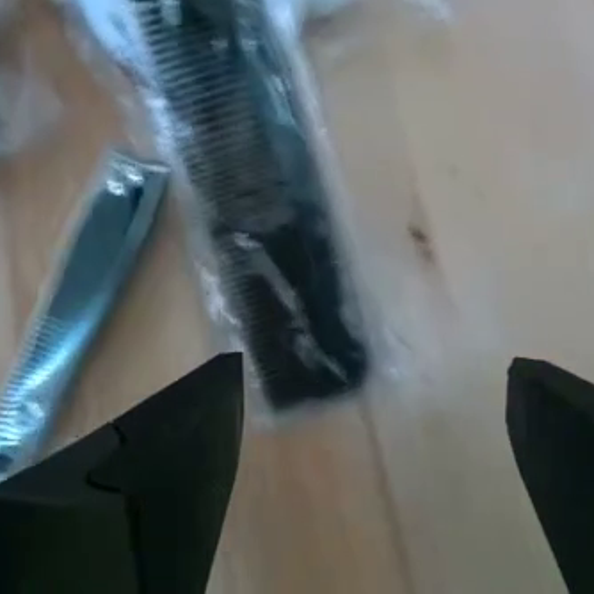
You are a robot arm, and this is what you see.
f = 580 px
- Tapping the metal nail clipper near (68, 317) on its right side as the camera sees it: will that move the metal nail clipper near (68, 317) away from the wrapped black comb near (251, 221)?
- Yes
- If the metal nail clipper near (68, 317) and the wrapped black comb near (251, 221) were both pushed rightward across the camera's view, which of the metal nail clipper near (68, 317) or the wrapped black comb near (251, 221) would be in the lead?
- The wrapped black comb
